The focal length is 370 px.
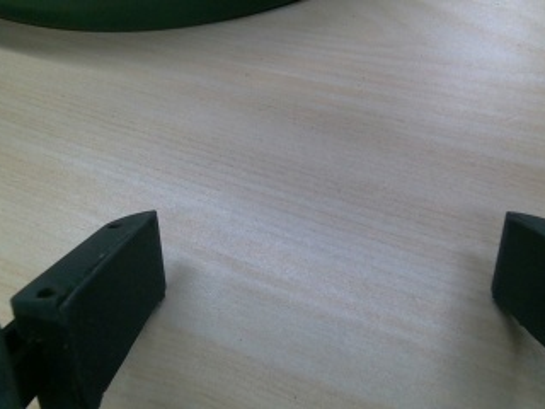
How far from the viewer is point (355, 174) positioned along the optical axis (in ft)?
0.38

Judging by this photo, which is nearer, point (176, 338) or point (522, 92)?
point (176, 338)

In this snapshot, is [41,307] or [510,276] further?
[510,276]

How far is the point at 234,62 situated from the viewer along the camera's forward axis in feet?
0.46

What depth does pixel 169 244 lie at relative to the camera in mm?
108

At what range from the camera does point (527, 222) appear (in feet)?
0.24

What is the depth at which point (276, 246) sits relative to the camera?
4.18 inches

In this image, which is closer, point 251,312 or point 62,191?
point 251,312

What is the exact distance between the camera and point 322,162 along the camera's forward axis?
0.12 m

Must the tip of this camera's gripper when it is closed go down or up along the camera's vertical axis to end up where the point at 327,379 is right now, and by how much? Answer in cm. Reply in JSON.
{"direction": "down", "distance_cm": 3.6}

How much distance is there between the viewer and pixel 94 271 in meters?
0.06

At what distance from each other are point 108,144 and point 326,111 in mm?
74

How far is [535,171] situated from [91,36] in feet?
0.56

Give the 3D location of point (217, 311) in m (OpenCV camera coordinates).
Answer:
(-0.014, 0.028, 0.099)

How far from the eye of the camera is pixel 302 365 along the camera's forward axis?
0.09 meters

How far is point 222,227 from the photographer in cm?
11.0

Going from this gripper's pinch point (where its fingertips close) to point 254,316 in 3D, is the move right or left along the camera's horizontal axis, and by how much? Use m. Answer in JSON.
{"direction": "left", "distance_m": 0.020}

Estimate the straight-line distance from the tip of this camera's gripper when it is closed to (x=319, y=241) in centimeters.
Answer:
0.7

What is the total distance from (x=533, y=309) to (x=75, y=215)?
12.1cm

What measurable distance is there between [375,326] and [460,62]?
10.5 cm

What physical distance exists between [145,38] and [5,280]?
0.330 ft

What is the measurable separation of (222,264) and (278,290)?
0.057 feet

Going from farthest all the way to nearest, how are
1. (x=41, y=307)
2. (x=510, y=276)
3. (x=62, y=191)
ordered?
(x=62, y=191), (x=510, y=276), (x=41, y=307)

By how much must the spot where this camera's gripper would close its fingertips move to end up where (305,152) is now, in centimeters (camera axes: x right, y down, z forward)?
(-0.5, -2.3, 0.9)

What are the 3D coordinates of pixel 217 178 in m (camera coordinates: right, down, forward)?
(-0.017, -0.008, 0.118)

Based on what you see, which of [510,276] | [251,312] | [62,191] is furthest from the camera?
[62,191]

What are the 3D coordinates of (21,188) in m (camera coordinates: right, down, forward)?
(-0.079, -0.005, 0.120)
